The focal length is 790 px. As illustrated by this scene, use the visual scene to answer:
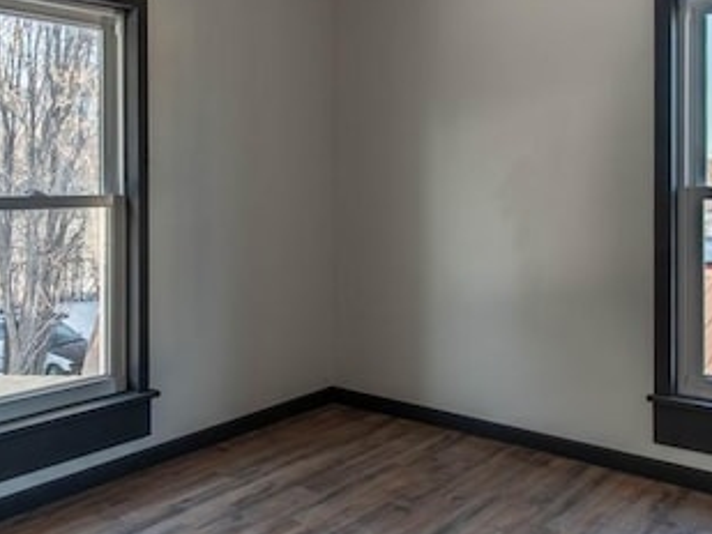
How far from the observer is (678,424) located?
351 centimetres

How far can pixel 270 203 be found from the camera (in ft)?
13.3

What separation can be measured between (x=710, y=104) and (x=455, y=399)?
1.77 meters

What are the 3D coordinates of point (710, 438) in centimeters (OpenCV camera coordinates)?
(138, 67, 345)

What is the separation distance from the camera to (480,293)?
401 cm

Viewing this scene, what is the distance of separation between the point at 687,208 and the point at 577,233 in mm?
443

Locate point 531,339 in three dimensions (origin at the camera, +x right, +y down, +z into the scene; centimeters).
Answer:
(79, 33, 388)

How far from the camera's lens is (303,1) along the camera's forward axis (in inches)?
165

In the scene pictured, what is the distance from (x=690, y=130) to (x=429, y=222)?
1.24 metres

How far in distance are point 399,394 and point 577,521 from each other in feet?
4.44

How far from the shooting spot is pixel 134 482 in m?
3.28

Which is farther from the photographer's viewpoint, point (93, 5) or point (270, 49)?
point (270, 49)

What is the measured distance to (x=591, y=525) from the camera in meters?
3.10

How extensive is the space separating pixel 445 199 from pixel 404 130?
1.42 feet

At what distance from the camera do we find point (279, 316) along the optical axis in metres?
4.17

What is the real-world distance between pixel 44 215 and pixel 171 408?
1.09 m

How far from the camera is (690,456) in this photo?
3.51 m

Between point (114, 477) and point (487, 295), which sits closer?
point (114, 477)

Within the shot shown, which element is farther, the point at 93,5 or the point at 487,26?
the point at 487,26

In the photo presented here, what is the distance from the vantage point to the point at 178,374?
3.58 meters

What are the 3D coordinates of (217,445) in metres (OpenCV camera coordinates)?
(-0.67, 0.85, 3.78)
